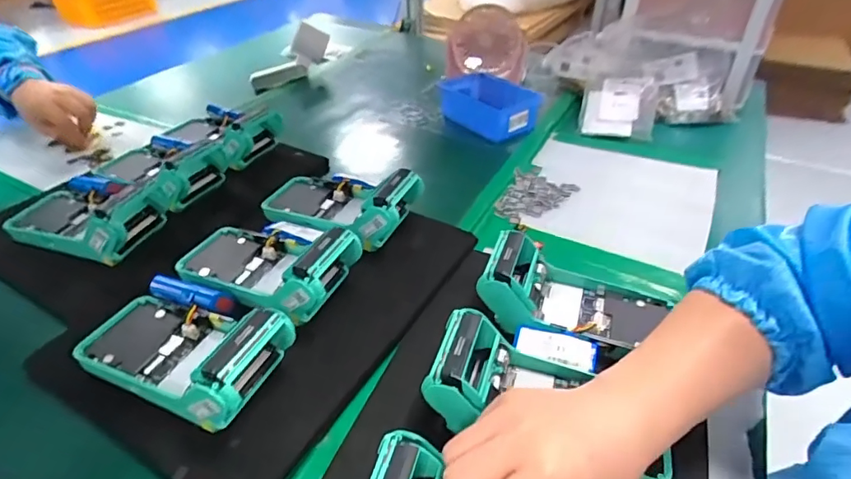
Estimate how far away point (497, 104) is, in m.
0.749
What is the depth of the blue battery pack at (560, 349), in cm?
40.5
